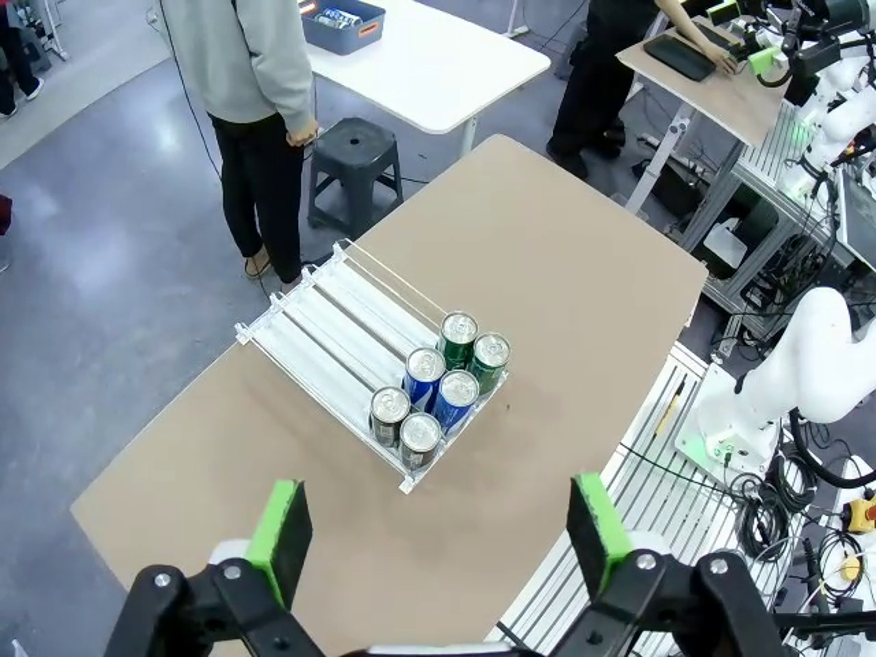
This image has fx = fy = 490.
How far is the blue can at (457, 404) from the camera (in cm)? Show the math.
True size ~ 4.7 cm
Opposite edges: (439, 393), (469, 411)
Size in pixels = sqrt((469 - 439)**2 + (411 - 393)**2) = 35 px
Distance from the camera = focal length * true size / size in pixels = 490 * 4.7 / 35 = 65.8 cm
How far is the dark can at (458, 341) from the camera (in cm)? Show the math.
True size ~ 4.7 cm
Opposite edges: (440, 337), (473, 345)
Size in pixels = sqrt((473 - 440)**2 + (345 - 337)**2) = 34 px
Distance from the camera = focal length * true size / size in pixels = 490 * 4.7 / 34 = 67.7 cm
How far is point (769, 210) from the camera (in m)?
1.949
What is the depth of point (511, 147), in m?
1.104
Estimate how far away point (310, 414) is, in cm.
73.5
